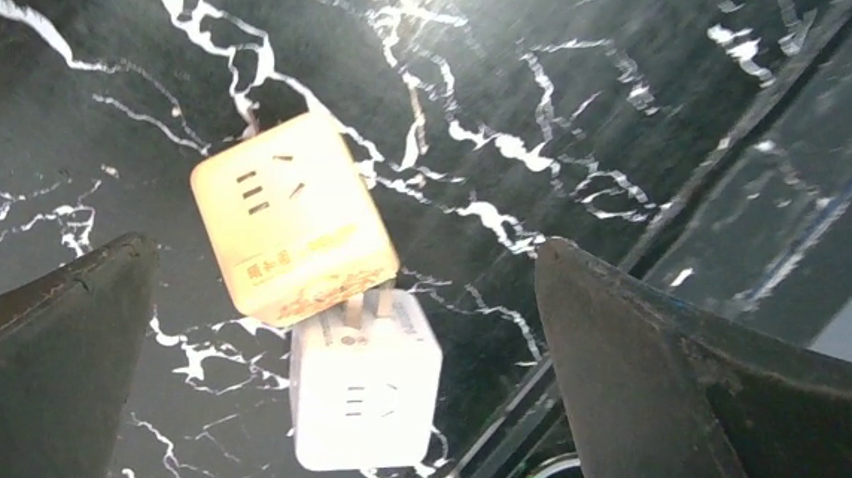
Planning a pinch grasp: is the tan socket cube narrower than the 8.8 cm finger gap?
Yes
